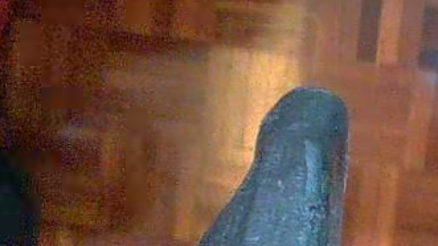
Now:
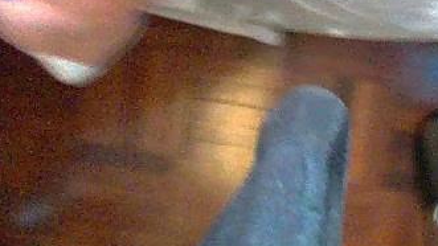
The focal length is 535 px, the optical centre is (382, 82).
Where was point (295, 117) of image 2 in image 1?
on the gripper
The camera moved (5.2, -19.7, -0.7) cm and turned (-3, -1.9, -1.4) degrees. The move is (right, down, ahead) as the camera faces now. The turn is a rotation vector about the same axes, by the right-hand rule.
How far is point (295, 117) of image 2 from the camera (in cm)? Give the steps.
Same point in image 1: it moves with the camera, so can't triangulate
Depth by eye ≈ 8.8 cm
